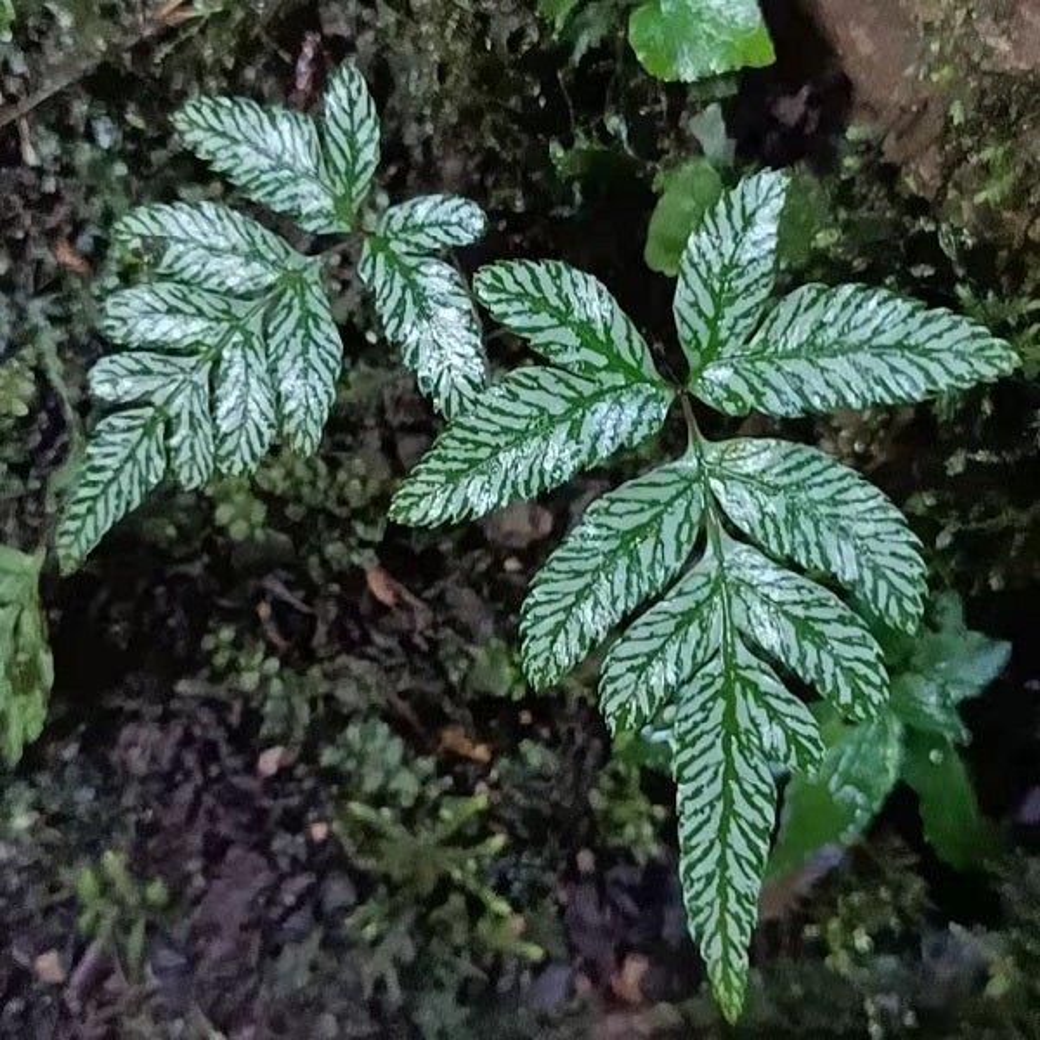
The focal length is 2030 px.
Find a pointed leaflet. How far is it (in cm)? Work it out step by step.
Position in the image: (721, 820)
Edges: (718, 654), (728, 1018)
Size in the image = √((728 - 718)² + (1018 - 654)²) = 364 px
Actual size ≈ 5.2 cm
Distance from the camera = focal length · actual size / size in the image = 2030 · 5.2 / 364 = 29.0 cm
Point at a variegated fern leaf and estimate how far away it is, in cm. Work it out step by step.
Position in the image: (704, 519)
Edges: (704, 221), (732, 1018)
Size in the image = √((732 - 704)² + (1018 - 221)²) = 797 px
Actual size ≈ 11.6 cm
Distance from the camera = focal length · actual size / size in the image = 2030 · 11.6 / 797 = 29.5 cm
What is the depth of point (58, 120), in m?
0.372
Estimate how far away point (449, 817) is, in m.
0.374
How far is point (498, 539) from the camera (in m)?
0.390
